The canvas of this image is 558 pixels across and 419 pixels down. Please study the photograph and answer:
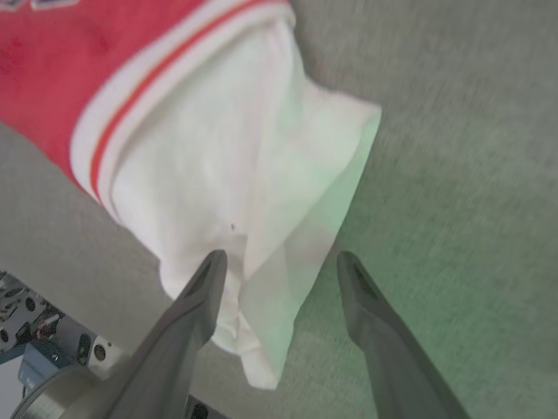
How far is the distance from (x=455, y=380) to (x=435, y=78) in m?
0.11

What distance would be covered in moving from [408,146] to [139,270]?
0.438 feet

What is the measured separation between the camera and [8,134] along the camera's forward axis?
0.15 m

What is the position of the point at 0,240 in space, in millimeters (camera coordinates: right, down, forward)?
(-171, 19, 170)

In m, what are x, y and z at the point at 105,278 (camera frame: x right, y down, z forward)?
(-0.093, 0.037, 0.152)

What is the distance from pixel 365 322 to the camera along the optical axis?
7.7 cm

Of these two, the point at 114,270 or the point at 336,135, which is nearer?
the point at 336,135

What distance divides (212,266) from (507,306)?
101 millimetres

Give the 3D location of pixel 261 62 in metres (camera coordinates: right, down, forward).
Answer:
(-0.006, -0.050, 0.098)

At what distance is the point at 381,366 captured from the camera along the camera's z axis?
0.07 metres

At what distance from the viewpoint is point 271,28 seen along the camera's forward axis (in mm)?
96

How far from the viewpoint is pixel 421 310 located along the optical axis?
105mm

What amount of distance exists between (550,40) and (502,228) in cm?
6.0

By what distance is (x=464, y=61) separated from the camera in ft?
0.30

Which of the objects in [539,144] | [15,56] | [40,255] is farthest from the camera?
[40,255]

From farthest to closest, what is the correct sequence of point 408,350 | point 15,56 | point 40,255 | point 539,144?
point 40,255 → point 15,56 → point 539,144 → point 408,350

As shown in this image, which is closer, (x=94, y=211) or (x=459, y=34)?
(x=459, y=34)

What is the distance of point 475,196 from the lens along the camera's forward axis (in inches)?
3.74

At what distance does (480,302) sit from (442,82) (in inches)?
3.00

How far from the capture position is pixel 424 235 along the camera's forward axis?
101 mm

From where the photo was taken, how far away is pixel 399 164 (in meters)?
0.10

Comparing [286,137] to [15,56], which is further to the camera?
[15,56]

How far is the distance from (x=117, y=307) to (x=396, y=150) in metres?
0.16
